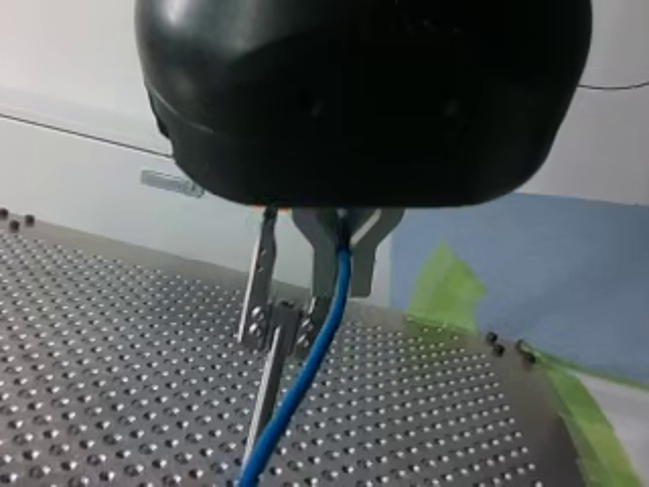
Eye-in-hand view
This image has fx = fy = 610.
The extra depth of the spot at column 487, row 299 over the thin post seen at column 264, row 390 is 58.2 cm.
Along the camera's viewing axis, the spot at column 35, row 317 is 43.9 cm out.
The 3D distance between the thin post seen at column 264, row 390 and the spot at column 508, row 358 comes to 40.8 cm.
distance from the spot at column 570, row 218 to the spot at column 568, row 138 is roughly 25.0 cm
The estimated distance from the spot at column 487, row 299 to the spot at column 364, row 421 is 45.6 cm.
